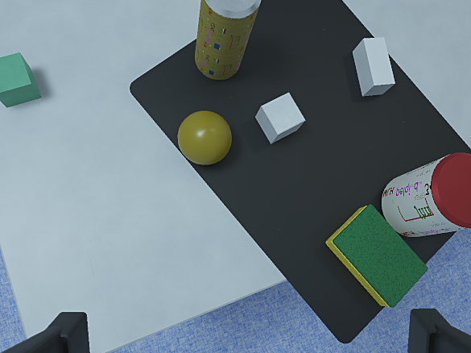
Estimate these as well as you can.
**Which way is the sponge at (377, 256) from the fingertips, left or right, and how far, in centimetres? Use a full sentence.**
Measured sideways from the fingers, the position of the sponge at (377, 256) is 13.8 cm right.

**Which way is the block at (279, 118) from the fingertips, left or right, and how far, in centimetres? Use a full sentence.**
Measured sideways from the fingers, the position of the block at (279, 118) is 3.3 cm right.

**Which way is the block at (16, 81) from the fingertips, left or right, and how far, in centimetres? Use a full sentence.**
Measured sideways from the fingers, the position of the block at (16, 81) is 22.8 cm left.

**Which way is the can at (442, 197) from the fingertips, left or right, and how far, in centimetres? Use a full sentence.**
Measured sideways from the fingers, the position of the can at (442, 197) is 18.1 cm right.

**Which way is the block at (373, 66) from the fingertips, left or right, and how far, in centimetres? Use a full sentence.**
Measured sideways from the fingers, the position of the block at (373, 66) is 14.6 cm right.

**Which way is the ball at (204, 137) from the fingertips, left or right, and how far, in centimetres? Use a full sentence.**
Measured sideways from the fingers, the position of the ball at (204, 137) is 4.4 cm left.

